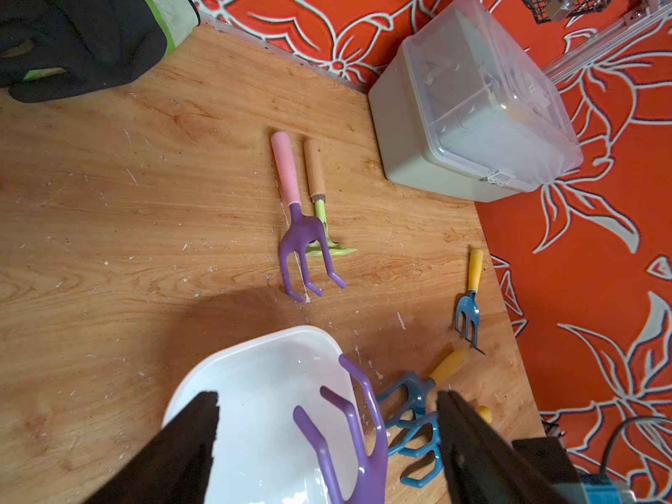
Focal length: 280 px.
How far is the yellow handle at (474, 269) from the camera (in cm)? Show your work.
Physical size ≈ 9.3 cm
Endpoints: (472, 290), (477, 248)
Size in pixels = √((477 - 472)² + (290 - 248)²) = 42 px
Distance = focal length · physical size / size in pixels = 280 · 9.3 / 42 = 62.0 cm
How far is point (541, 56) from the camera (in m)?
0.616
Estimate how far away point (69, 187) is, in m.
0.245
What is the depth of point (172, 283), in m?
0.272
